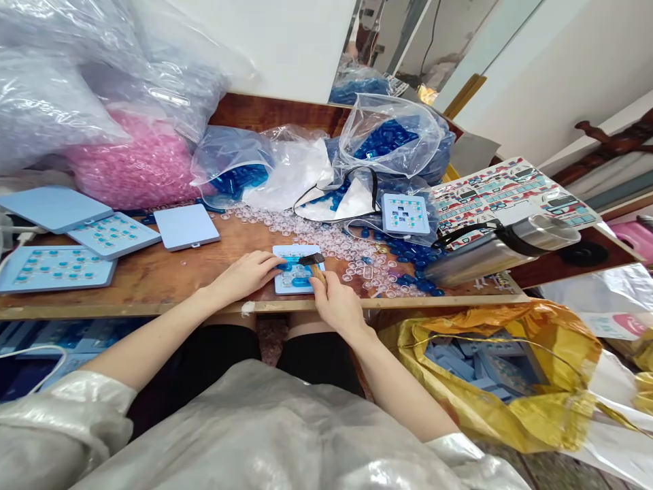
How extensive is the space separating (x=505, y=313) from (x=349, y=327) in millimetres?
451

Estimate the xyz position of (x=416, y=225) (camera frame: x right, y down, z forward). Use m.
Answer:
(0.200, -0.059, 0.510)

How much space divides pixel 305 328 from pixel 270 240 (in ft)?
0.87

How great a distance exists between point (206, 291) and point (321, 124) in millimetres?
711

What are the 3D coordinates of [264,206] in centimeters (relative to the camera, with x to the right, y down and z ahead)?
(-14.5, -12.1, 48.9)

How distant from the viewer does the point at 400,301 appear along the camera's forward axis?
43.3 centimetres

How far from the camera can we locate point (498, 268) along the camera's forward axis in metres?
0.39

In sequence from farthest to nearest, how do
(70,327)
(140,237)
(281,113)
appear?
(281,113) → (70,327) → (140,237)

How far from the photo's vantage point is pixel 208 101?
46.1 cm

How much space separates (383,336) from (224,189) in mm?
660

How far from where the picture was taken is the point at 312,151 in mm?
577

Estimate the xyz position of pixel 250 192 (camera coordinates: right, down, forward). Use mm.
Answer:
(-186, -168, 499)

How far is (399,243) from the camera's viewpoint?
1.724 feet

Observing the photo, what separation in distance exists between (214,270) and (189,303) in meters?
0.12

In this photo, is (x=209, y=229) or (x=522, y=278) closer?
(x=209, y=229)

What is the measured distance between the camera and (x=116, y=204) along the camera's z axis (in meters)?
0.39

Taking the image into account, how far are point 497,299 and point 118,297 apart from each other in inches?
28.58

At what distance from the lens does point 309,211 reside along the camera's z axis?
1.736ft

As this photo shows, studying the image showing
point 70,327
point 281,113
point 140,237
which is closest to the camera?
point 140,237

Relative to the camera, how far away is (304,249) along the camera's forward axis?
0.44 metres

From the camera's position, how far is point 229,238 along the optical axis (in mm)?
443

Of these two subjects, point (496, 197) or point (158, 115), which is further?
point (496, 197)
